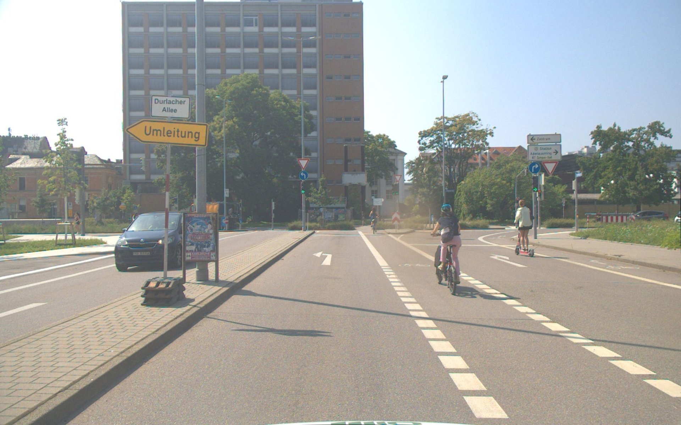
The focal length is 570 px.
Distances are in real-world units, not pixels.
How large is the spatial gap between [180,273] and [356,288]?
4653 millimetres

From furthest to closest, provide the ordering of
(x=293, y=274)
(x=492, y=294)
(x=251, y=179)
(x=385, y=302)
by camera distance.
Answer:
(x=251, y=179) > (x=293, y=274) > (x=492, y=294) > (x=385, y=302)

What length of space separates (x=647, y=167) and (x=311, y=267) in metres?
66.3

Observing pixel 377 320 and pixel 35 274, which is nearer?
pixel 377 320

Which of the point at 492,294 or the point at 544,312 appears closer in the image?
the point at 544,312

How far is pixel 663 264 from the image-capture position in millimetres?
16154

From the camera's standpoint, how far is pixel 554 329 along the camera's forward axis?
7.66 metres

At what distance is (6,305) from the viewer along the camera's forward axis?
9.24m

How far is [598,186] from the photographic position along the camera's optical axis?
72.1 m

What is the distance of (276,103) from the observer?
79.3 meters

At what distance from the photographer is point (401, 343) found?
6.78m

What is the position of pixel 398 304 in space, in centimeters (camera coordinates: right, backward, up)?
(87, -950, -151)

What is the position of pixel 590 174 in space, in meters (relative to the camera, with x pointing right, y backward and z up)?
(31.46, -73.66, 4.22)

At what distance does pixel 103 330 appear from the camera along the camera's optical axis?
6.52 meters

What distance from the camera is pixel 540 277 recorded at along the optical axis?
1353 cm

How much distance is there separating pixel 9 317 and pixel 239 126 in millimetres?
67939

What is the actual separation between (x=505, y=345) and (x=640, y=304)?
435cm

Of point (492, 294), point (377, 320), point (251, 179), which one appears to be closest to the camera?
point (377, 320)

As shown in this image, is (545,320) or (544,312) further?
(544,312)

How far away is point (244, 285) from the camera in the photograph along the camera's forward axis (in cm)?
1136

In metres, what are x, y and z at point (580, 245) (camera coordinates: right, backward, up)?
(9.48, -23.16, -1.43)

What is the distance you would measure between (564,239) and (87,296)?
22.3m

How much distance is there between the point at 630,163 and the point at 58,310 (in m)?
68.8
